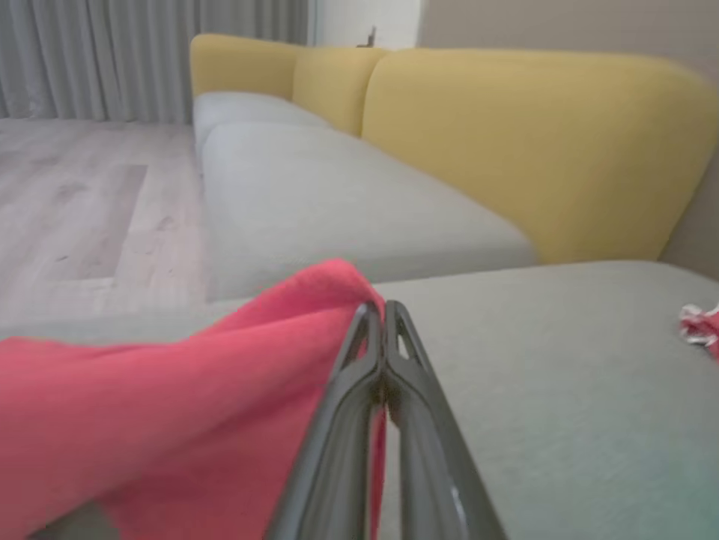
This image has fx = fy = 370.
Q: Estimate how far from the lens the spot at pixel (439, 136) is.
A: About 104.7 cm from the camera.
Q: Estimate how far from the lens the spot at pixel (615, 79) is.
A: About 61.0 cm from the camera.
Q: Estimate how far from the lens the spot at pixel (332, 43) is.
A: About 267.4 cm from the camera.
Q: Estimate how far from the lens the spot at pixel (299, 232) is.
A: About 56.4 cm from the camera.
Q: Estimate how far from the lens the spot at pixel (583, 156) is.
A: About 64.7 cm from the camera.
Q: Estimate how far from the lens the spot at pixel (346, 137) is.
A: About 133.5 cm from the camera.
